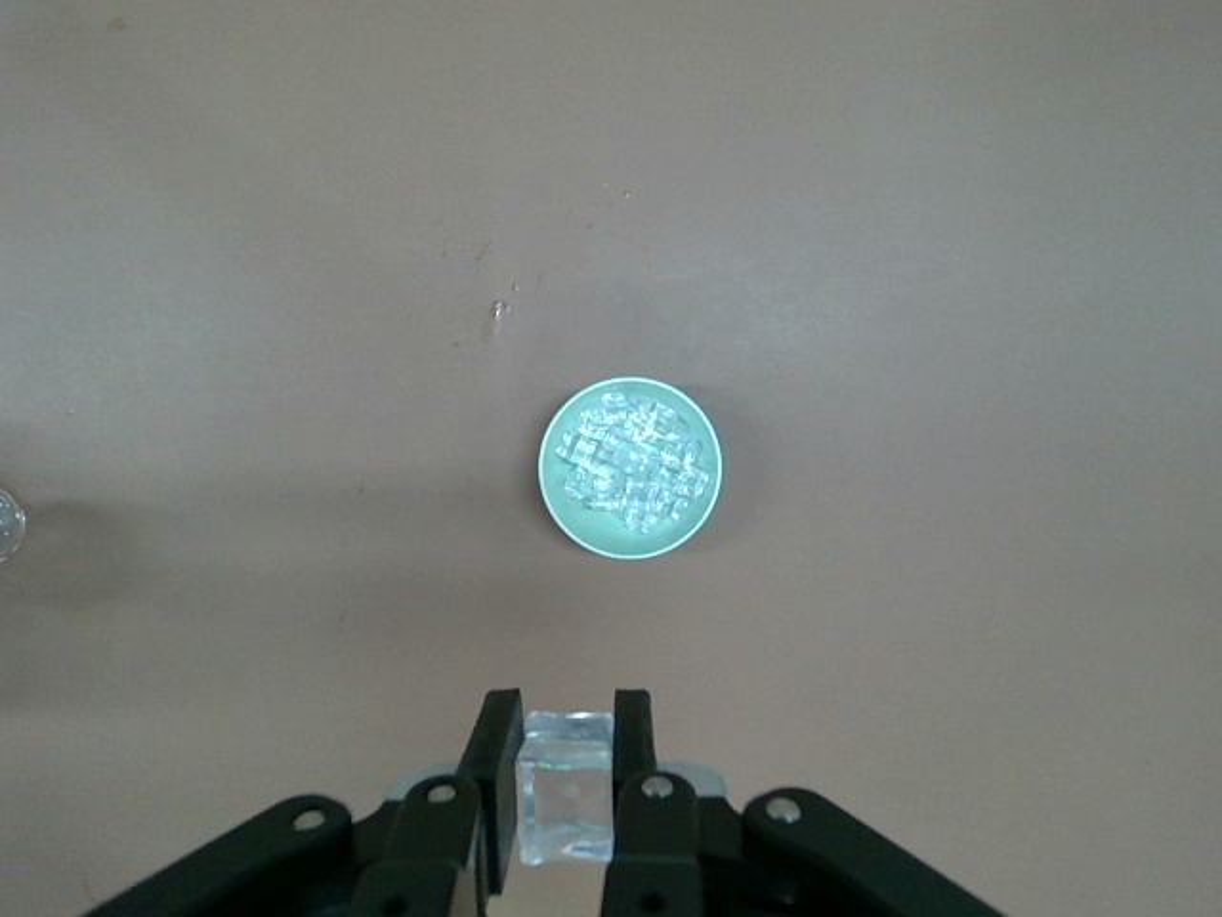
(1) Find the true width of the bowl at (x=632, y=470). Give it in mm.
Solution: 138 mm
(2) Estimate the camera's range to the ice cube at (x=568, y=788). Give it in mm.
Solution: 140 mm
(3) If I'm looking through this camera, how far away is the bowl at (x=632, y=470) (mm)?
Solution: 573 mm
